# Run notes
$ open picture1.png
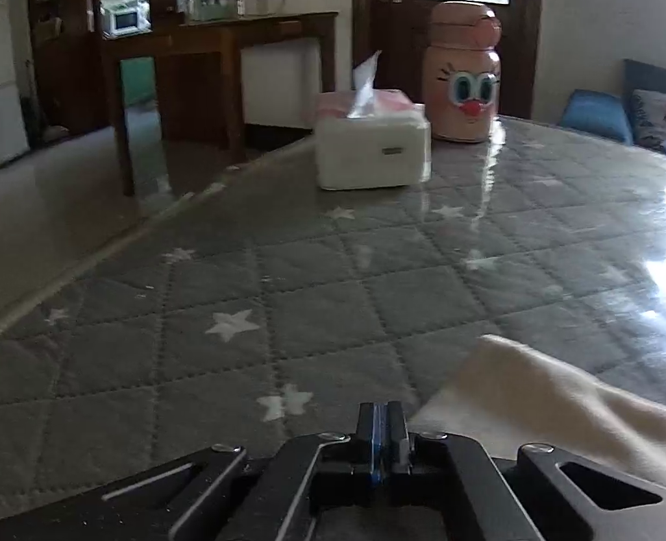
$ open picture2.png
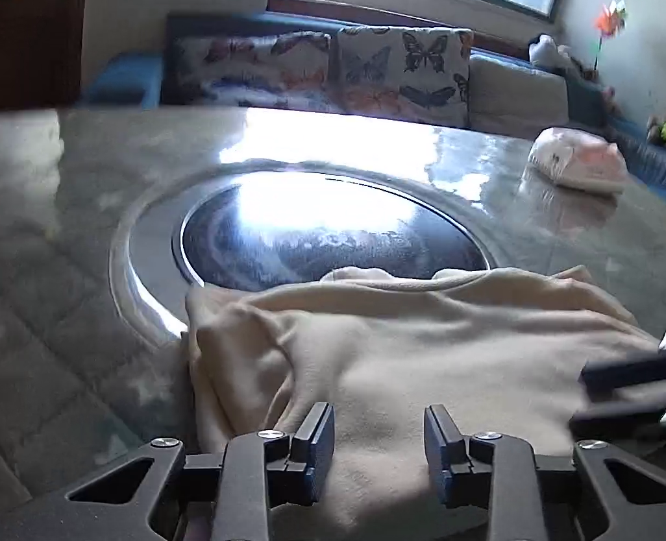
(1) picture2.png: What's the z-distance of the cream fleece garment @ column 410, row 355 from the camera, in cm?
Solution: 22.2
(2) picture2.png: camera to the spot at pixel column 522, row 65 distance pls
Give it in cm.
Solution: 219.4
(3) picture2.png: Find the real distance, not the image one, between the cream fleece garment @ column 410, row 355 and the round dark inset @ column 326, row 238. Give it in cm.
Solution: 15.2
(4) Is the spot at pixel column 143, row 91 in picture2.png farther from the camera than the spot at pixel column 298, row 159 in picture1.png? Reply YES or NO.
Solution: YES
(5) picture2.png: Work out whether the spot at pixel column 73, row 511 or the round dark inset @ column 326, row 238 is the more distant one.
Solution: round dark inset @ column 326, row 238
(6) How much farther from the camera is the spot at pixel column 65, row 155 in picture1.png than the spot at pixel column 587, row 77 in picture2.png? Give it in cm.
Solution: 58.4
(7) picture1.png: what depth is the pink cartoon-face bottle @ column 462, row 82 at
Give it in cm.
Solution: 44.7
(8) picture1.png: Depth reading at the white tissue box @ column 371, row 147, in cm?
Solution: 35.4
